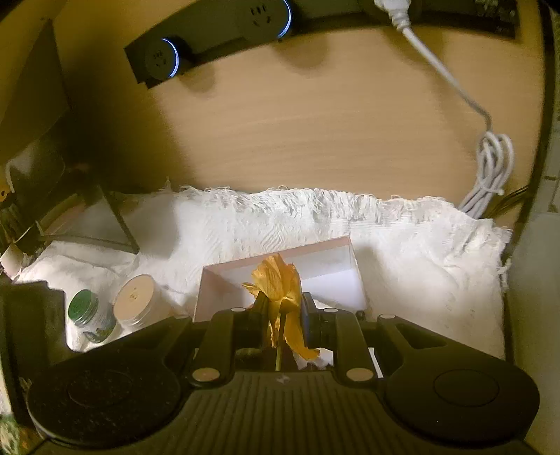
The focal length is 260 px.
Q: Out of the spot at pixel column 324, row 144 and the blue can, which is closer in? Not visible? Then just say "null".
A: null
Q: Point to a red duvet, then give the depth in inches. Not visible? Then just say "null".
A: null
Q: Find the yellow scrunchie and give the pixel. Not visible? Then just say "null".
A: column 280, row 280
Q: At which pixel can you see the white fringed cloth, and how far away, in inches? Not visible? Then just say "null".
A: column 401, row 245, 13.2 inches
